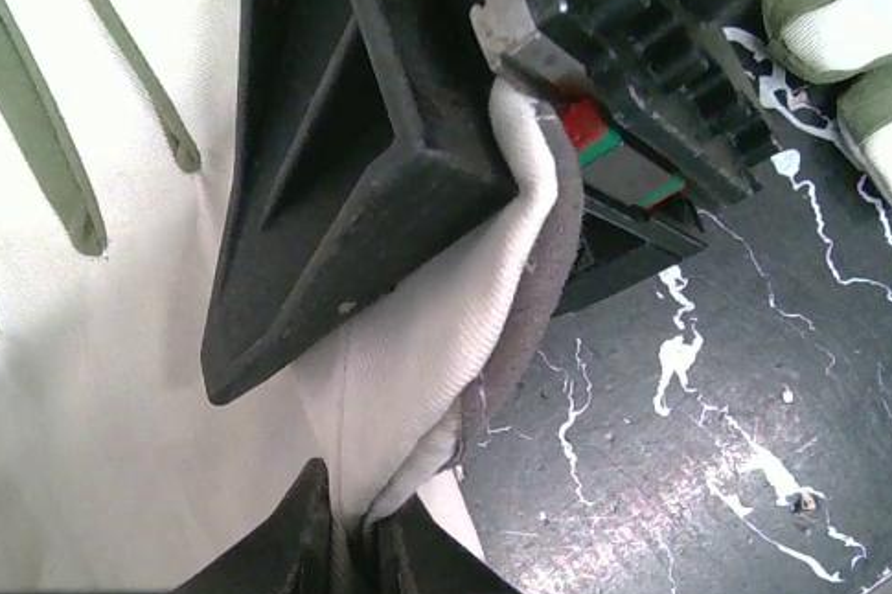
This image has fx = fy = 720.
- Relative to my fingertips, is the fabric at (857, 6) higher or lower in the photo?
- Higher.
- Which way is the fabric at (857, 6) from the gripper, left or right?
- Right.
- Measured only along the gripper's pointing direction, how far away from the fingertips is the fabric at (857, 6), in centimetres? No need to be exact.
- 10 centimetres.
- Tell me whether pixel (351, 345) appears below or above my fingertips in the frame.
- Above.
